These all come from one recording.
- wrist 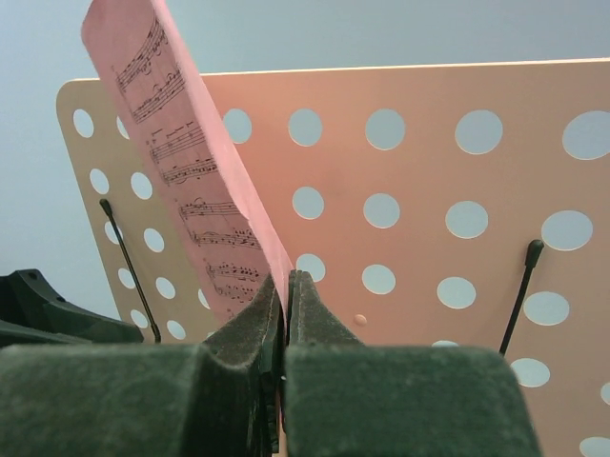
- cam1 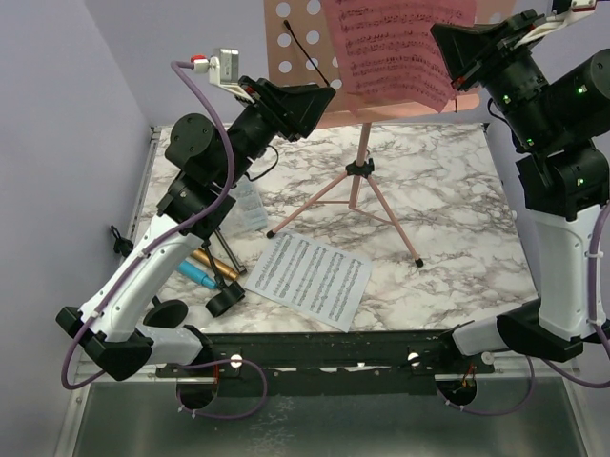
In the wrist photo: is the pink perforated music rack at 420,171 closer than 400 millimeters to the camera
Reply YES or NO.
YES

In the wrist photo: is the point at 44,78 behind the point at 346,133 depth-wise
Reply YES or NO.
YES

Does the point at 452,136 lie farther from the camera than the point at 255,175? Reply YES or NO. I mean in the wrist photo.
NO

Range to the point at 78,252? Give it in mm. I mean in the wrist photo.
The estimated depth of the point at 78,252 from the camera is 754 millimeters.

